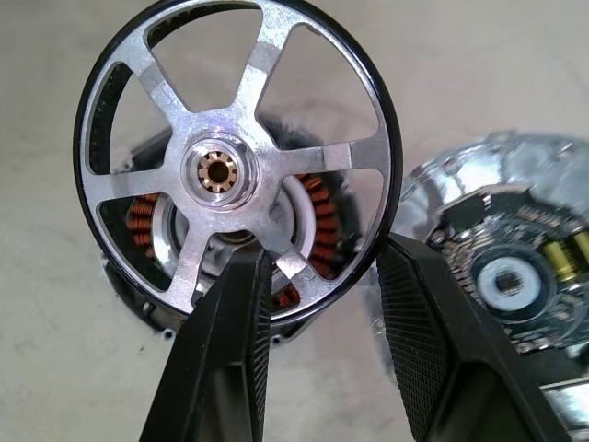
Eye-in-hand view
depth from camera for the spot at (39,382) Around 5.2 in.
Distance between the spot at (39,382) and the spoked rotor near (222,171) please Looks like 4.4 in.
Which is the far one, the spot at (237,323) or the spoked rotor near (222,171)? Probably the spoked rotor near (222,171).
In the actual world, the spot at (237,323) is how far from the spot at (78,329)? About 4.2 in, straight-line.
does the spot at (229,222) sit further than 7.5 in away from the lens no
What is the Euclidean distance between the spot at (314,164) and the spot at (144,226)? Looks like 2.2 in.
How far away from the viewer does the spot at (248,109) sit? About 3.4 in from the camera.
